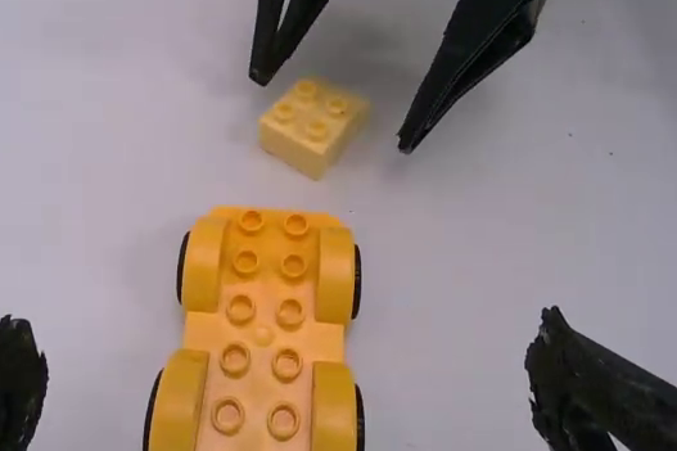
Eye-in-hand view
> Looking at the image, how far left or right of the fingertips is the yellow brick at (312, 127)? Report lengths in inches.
Approximately 0.5 in to the right.
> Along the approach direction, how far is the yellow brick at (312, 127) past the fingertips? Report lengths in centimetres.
Still 12.5 cm.
